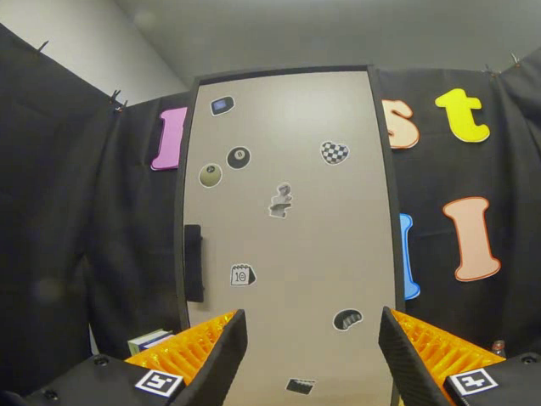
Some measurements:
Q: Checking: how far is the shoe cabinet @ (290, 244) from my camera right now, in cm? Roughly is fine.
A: 44 cm
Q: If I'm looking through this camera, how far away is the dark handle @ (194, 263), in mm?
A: 426 mm
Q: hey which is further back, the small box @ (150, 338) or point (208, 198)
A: the small box @ (150, 338)
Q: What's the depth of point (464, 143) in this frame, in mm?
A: 802 mm
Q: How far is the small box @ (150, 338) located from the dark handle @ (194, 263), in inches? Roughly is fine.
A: 15 in
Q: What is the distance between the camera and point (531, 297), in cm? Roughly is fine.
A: 54 cm
